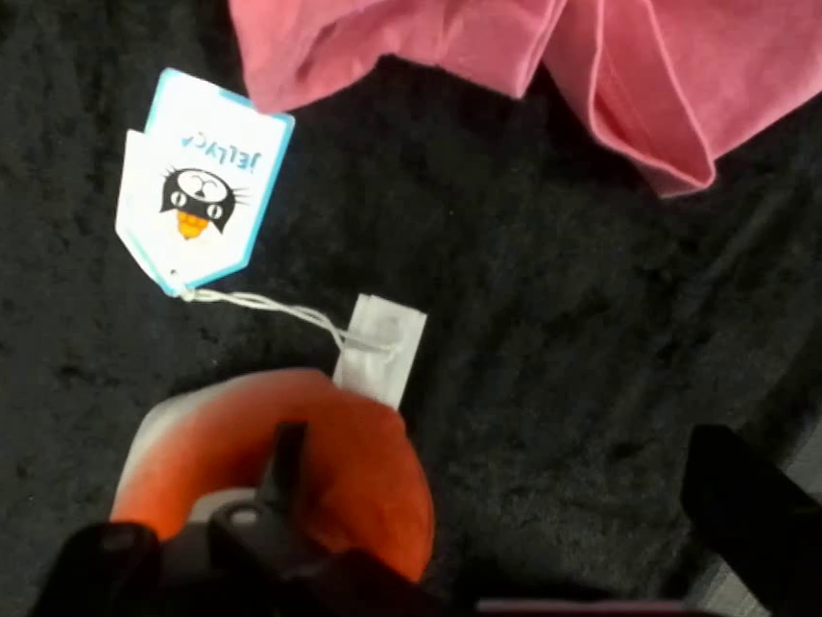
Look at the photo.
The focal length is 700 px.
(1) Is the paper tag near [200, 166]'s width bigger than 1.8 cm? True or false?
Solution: true
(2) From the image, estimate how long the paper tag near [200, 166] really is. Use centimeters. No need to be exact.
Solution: 5 cm
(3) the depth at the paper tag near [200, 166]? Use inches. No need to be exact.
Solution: 7 in
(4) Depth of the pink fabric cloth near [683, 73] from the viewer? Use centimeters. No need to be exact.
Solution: 17 cm
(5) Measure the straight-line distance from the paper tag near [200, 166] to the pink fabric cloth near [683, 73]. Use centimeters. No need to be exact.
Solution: 12 cm
